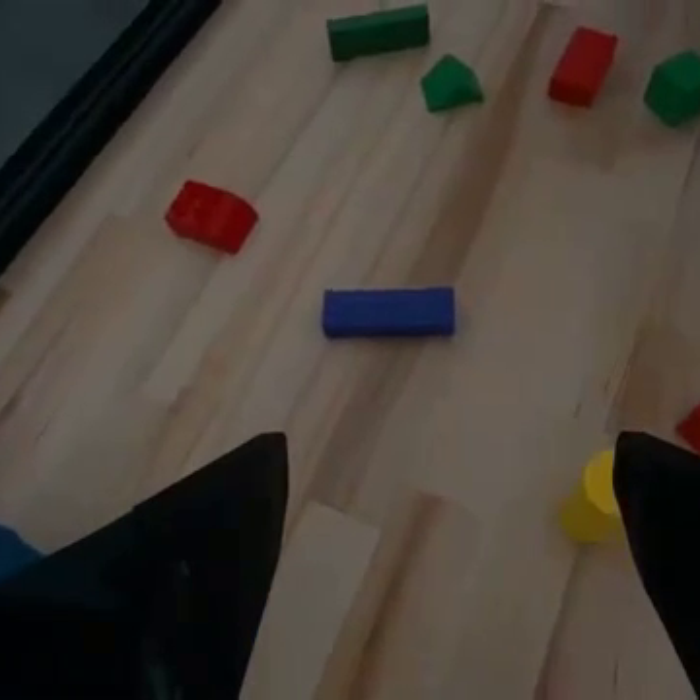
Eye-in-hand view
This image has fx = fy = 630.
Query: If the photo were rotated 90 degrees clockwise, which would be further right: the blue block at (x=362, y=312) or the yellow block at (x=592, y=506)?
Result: The blue block.
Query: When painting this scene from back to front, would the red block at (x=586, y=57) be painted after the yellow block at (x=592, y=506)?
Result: No.
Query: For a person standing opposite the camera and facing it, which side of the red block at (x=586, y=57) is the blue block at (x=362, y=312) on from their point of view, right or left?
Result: Right.
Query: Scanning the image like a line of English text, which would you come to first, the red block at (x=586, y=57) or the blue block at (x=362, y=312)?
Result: The blue block.
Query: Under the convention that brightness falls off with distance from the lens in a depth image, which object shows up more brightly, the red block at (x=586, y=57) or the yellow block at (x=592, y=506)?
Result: The yellow block.
